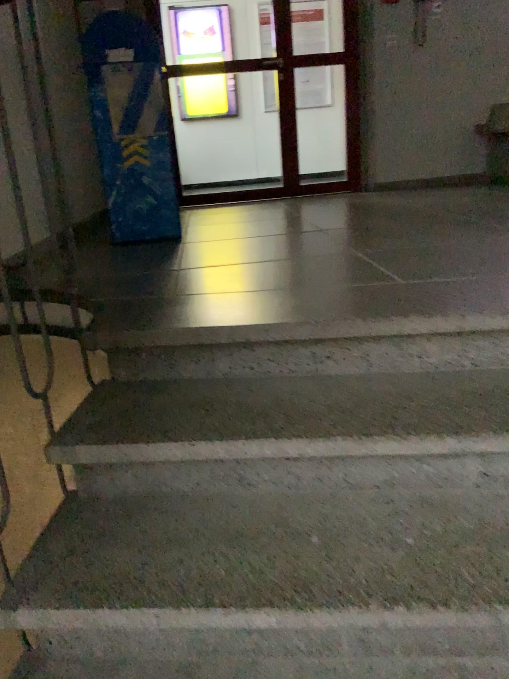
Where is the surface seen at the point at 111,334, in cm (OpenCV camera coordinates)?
(-39, 1, 155)

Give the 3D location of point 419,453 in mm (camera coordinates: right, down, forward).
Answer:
(361, 265, 1231)

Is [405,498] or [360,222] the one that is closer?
[405,498]

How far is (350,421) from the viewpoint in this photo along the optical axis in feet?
4.20

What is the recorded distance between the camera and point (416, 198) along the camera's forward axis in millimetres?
3781

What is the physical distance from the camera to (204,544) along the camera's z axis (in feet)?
3.81

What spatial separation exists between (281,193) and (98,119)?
7.27 ft

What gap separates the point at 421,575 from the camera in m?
1.04

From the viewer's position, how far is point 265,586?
1042mm

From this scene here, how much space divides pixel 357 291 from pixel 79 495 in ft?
3.13

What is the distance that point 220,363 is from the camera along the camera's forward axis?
1575 millimetres

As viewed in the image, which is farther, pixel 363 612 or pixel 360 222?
pixel 360 222

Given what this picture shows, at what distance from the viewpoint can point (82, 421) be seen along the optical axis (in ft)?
4.52

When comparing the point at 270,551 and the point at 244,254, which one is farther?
the point at 244,254

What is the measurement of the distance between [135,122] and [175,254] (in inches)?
30.2

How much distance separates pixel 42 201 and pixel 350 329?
911 millimetres

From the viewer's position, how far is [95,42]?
2.69 metres

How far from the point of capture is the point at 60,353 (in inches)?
116

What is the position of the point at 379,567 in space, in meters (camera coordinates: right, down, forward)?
(0.24, 0.44, 1.06)

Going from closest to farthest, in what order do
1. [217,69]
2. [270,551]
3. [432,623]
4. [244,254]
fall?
[432,623]
[270,551]
[244,254]
[217,69]

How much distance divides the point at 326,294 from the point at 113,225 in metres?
1.59

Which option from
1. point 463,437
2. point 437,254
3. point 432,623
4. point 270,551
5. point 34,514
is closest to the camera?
point 432,623

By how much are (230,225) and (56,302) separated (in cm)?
154
